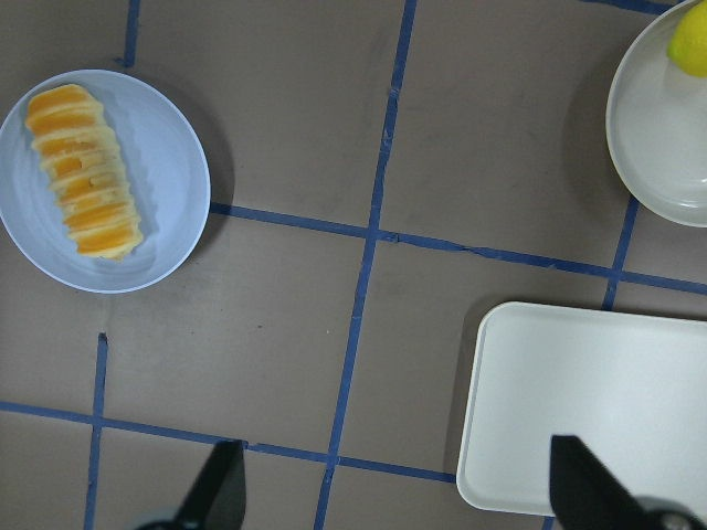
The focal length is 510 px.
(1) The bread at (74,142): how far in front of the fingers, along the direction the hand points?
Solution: 29.5 cm.
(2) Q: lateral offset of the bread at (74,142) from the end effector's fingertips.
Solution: 25.4 cm to the left.
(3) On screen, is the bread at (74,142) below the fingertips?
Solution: No.
